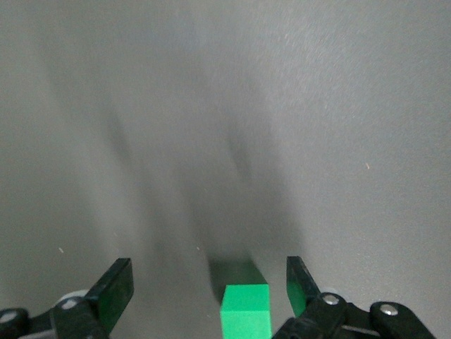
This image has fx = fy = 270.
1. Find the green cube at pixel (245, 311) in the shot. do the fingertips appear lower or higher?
Higher.
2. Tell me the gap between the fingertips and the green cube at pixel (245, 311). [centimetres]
Around 5.2 centimetres.
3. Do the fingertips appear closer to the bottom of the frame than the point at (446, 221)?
Yes.
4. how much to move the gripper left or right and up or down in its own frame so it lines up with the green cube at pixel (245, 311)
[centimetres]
Right by 2.3 centimetres, down by 3.9 centimetres.
